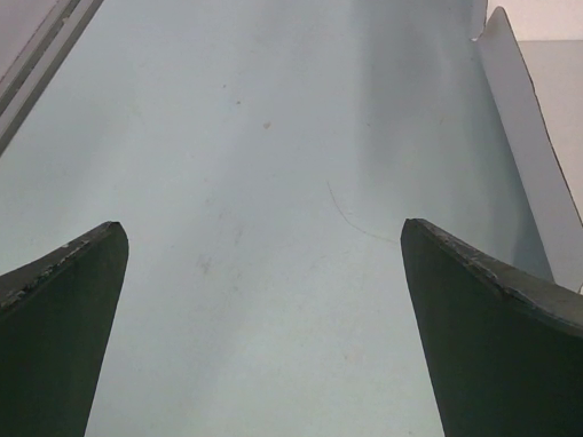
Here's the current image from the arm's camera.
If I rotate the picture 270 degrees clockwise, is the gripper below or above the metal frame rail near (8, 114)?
above
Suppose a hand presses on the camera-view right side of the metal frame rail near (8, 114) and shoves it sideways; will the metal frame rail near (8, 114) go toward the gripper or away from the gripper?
away from the gripper
